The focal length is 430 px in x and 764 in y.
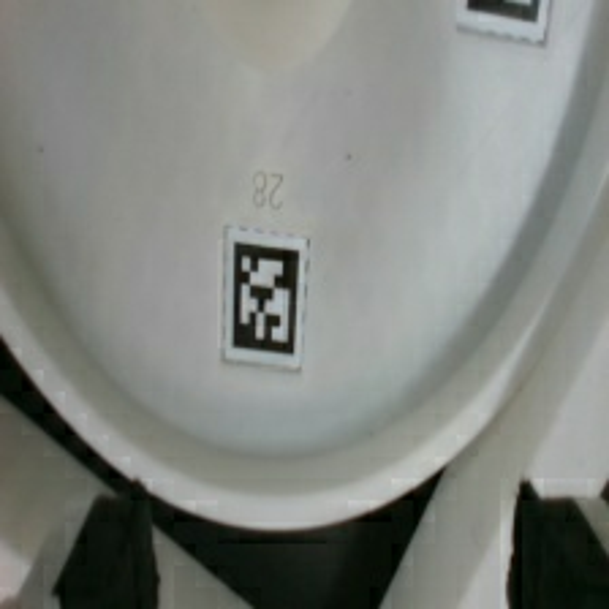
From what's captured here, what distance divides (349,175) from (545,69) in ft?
0.19

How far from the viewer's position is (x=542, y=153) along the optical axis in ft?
0.41

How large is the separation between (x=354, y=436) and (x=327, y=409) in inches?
0.41

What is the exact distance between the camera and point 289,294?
0.13 m

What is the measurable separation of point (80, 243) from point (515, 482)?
5.21 inches

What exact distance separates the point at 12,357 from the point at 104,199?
4.8 cm

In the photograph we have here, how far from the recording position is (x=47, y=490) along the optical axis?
0.14 meters

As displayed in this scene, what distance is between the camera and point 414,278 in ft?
0.44

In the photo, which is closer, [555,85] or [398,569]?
[555,85]

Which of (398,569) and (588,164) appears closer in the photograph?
(588,164)

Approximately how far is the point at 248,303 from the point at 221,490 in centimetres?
3.4

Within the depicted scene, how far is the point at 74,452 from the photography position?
14.7cm

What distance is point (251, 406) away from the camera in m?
0.14

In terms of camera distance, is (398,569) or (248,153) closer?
(248,153)

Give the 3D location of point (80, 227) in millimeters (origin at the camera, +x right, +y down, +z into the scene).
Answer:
(-67, -12, 127)

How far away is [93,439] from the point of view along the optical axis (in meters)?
0.13

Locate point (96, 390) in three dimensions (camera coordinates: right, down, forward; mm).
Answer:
(-64, 15, 130)

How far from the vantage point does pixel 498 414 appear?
13.3cm

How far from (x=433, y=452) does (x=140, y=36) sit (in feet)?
0.36

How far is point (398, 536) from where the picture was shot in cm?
15.6

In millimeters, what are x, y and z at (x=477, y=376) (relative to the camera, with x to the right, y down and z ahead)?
(51, 13, 131)
